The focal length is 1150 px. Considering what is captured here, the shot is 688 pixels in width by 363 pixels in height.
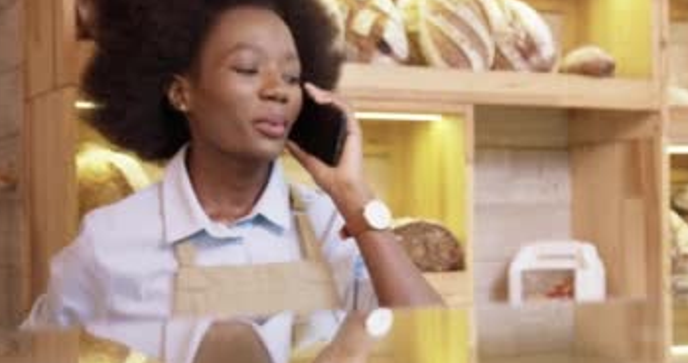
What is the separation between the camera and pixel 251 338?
582 mm

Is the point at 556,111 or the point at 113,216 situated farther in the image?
the point at 556,111

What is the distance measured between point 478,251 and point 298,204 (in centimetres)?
73

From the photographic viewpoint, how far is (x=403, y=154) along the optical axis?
2456 mm

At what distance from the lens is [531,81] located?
2.32m

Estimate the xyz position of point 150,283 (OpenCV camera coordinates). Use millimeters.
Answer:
(-286, 151, 1737)

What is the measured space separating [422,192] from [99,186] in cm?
68

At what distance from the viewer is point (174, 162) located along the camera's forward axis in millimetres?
1888

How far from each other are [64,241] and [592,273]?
1.15 metres

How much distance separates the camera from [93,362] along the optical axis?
52cm

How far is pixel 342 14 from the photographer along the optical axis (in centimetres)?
221

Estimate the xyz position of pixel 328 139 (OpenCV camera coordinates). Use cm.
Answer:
(-3, -7, 201)

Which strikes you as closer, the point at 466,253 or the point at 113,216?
the point at 113,216

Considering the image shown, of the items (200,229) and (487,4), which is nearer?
(200,229)

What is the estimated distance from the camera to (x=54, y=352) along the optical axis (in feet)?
1.96

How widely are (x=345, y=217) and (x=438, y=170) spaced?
0.47 m

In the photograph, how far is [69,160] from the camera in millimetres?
1958

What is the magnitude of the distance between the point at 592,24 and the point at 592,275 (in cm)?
58

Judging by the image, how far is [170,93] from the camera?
1.94m

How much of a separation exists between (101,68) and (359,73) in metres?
0.49

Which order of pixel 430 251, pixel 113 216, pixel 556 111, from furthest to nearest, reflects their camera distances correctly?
pixel 556 111, pixel 430 251, pixel 113 216

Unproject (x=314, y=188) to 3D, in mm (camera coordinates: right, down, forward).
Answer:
(-52, 12, 2069)

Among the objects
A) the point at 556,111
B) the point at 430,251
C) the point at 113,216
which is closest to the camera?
the point at 113,216
